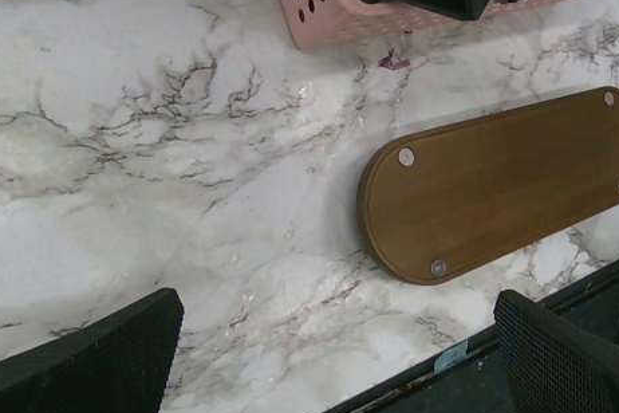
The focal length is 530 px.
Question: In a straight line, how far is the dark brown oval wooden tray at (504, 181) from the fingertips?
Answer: ~10.4 in

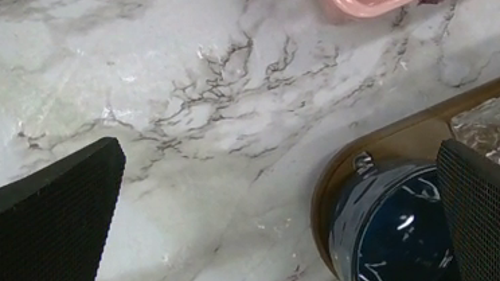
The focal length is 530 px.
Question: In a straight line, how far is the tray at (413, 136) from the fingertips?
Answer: ~7.2 in

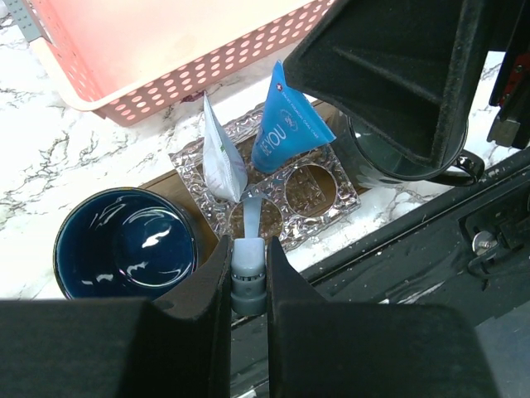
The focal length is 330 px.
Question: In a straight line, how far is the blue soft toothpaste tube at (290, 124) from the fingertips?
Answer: ~2.7 in

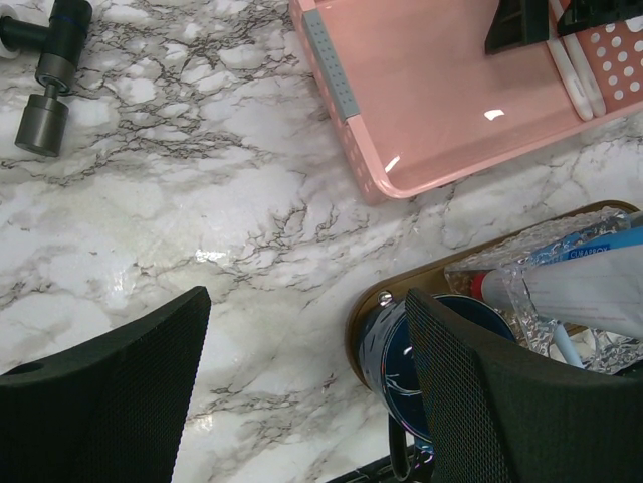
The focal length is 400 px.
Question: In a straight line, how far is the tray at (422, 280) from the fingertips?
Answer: ~7.6 in

